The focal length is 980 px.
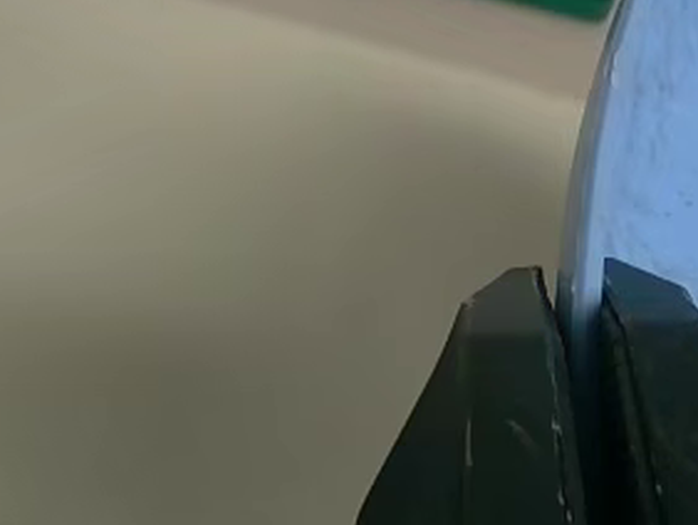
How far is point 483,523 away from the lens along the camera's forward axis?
2.47 inches

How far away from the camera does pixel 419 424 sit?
0.236 feet

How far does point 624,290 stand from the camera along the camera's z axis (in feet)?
0.27

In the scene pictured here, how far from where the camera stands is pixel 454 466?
0.07 m

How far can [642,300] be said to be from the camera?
79 millimetres

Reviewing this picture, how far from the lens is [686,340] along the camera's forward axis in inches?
2.92

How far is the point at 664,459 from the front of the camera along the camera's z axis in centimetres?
6.5

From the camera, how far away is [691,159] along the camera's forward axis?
0.380ft
